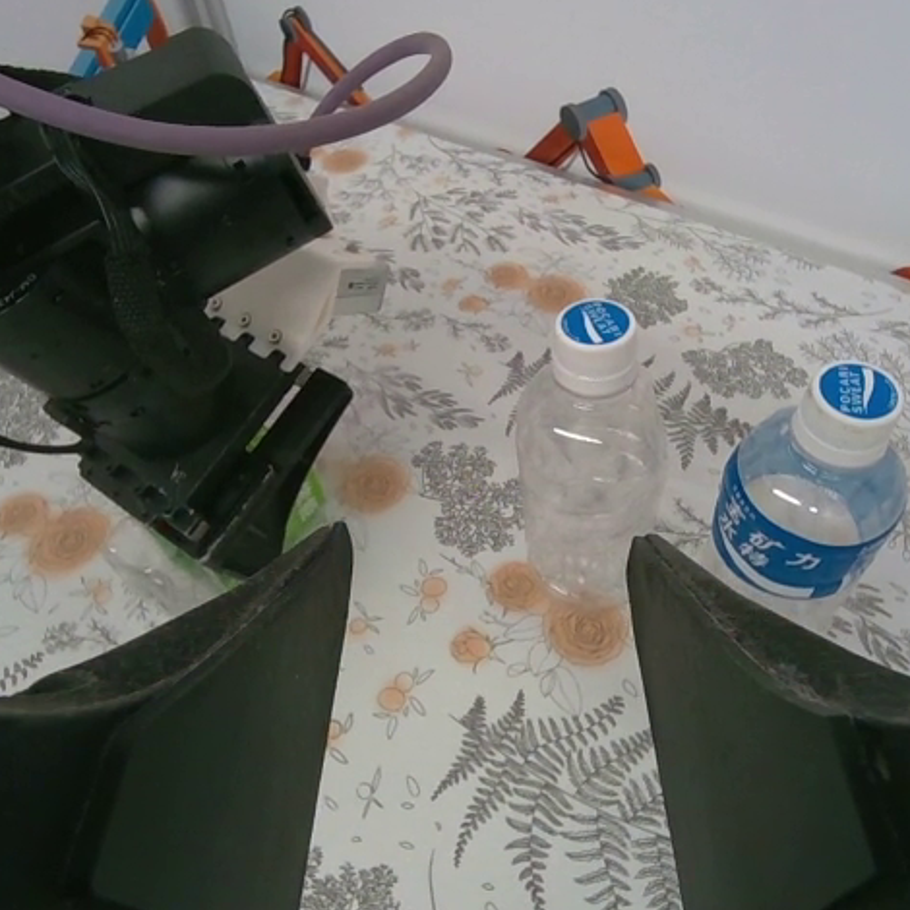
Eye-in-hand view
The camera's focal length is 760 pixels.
Pulling a string tight with the white cap at <595, 330> as the anchor and the blue-label bottle at <810, 502> as the far end, which way does it stretch in the image, left or right?
right
Suppose someone exchanges the positions of the white cap at <595, 330> and the blue-label bottle at <810, 502>; where would the white cap at <595, 330> sit relative to the blue-label bottle at <810, 502> in the photo, left or right?
right
Which of the white cap at <595, 330> or the blue-label bottle at <810, 502> leaves more empty space between itself and the bottom of the image?
the white cap
